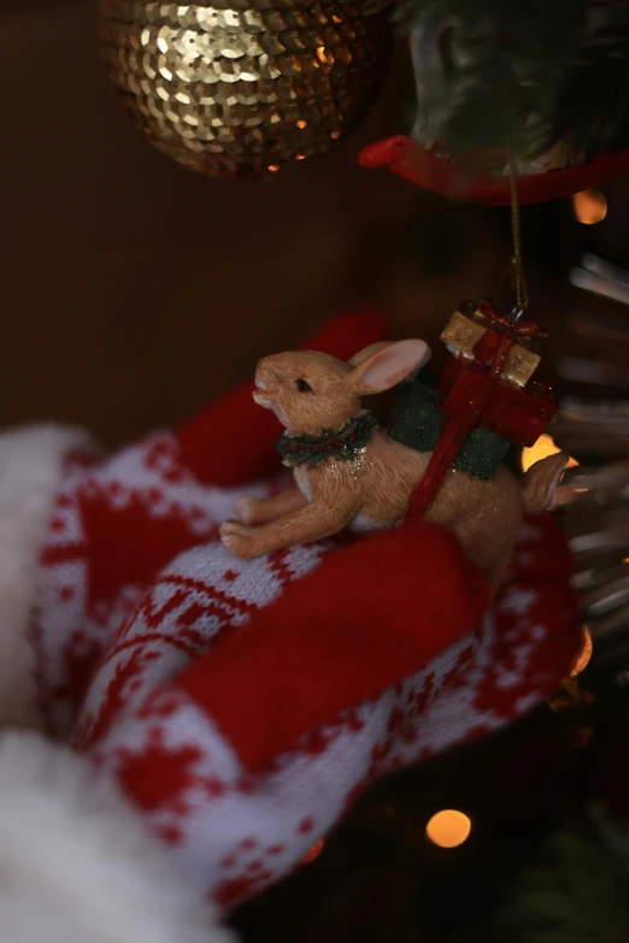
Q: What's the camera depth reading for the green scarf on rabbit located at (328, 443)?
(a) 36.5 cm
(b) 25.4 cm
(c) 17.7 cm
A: a
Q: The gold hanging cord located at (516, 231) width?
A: 0.2 cm
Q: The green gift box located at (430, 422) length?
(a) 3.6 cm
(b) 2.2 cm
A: a
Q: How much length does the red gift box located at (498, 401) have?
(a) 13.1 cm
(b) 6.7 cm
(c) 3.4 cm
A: c
